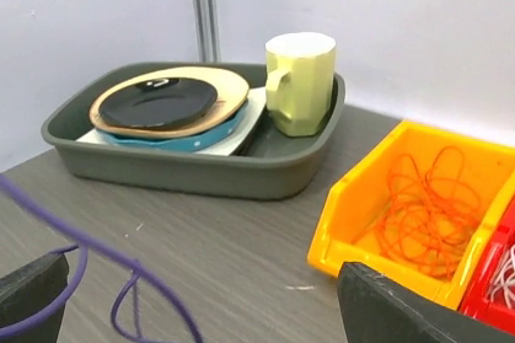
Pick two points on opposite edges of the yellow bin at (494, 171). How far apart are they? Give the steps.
Physical span ~ 12.0 cm
Opposite edges: (333, 187), (493, 230)
Apparent span = sqrt((493 - 333)**2 + (230 - 187)**2) = 166 px
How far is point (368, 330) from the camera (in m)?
0.122
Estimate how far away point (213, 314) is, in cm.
40.5
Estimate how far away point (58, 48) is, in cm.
69.4
